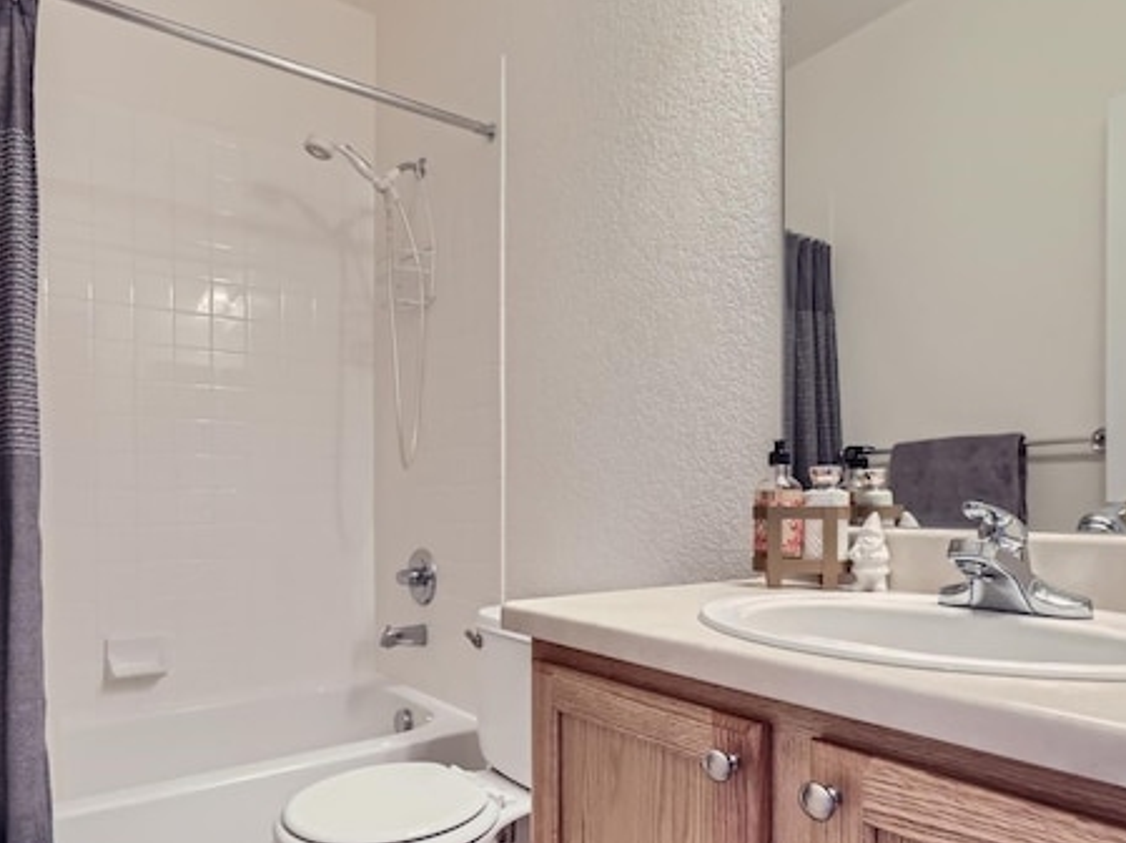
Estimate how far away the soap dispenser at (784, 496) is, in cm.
110.5
